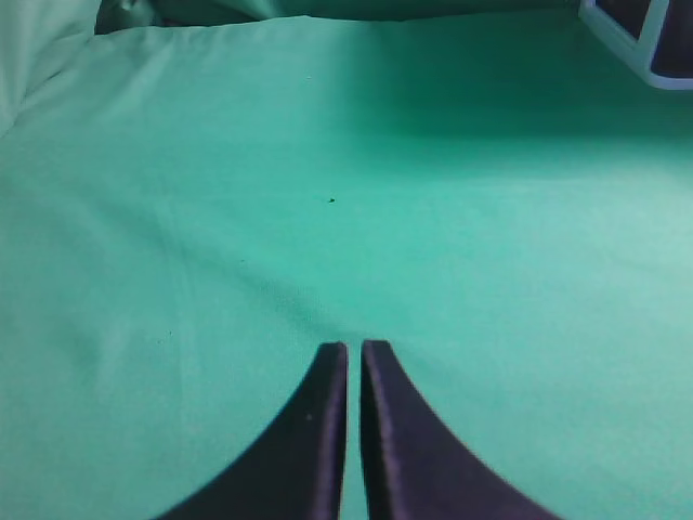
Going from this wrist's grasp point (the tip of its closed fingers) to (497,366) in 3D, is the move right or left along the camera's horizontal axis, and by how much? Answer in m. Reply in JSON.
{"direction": "right", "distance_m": 0.073}

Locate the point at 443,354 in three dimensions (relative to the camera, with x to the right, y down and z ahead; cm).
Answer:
(5.0, 5.8, 27.5)

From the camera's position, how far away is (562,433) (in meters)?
0.239

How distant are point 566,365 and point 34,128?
0.473 metres

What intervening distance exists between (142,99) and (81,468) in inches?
14.98

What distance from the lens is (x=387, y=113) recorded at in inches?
19.03

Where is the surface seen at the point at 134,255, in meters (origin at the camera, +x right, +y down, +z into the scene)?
(-0.135, 0.008, 0.343)

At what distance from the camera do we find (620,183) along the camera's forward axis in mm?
385

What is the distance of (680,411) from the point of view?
0.245 m

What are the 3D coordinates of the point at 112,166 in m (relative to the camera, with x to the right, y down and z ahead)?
(-0.186, -0.061, 0.427)

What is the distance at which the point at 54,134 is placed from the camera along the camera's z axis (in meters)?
0.469

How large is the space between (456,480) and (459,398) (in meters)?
0.196

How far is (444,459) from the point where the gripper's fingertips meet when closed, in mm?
48

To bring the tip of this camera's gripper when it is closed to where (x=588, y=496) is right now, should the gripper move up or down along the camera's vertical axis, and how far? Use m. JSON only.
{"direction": "down", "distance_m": 0.072}

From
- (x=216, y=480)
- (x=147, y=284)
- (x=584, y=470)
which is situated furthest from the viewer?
(x=147, y=284)

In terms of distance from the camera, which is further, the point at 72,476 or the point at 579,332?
the point at 579,332

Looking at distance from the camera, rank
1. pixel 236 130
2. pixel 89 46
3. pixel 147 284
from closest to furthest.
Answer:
pixel 147 284, pixel 236 130, pixel 89 46

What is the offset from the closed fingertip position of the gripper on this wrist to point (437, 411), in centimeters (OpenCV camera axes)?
(4.1, 4.7, 13.0)

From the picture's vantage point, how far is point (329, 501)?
0.207ft

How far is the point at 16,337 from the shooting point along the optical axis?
0.294 m

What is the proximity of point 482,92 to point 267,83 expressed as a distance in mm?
211

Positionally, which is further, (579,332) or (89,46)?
(89,46)

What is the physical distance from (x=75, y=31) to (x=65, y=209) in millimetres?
319

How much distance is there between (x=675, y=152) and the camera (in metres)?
0.413

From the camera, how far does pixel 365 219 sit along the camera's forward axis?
0.364m

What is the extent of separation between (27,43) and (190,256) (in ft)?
1.097

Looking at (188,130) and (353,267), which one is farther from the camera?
(188,130)
